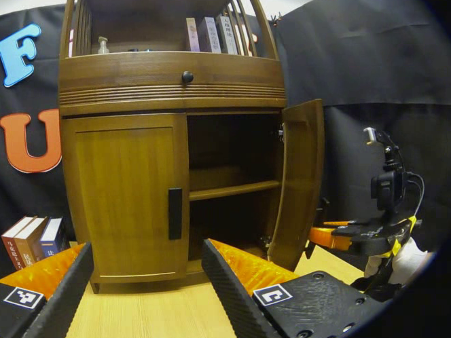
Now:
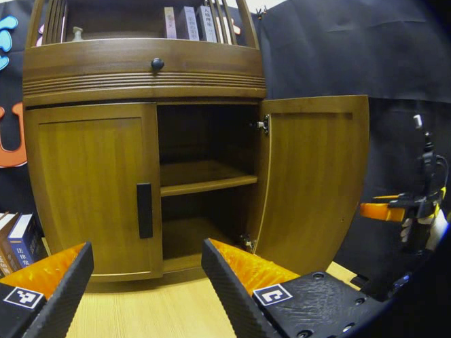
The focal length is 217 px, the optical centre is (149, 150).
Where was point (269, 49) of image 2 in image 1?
[285, 56]
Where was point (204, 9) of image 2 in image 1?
[223, 19]
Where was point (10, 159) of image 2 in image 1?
[36, 165]
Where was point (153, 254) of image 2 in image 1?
[179, 256]
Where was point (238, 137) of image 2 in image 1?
[260, 144]
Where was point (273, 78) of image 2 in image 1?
[291, 86]
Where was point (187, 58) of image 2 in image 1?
[214, 70]
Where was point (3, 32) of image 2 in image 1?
[26, 40]
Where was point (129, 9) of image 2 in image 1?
[151, 20]
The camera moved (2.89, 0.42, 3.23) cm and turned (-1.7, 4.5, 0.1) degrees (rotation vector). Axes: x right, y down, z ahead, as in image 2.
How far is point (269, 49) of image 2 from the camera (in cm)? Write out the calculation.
Match in image 1: (285, 56)
Lens distortion: too large to triangulate
Depth by eye: about 103.5 cm
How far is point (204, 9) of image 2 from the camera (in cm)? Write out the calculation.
Match in image 1: (223, 19)
Lens distortion: too large to triangulate
Depth by eye: about 59.1 cm
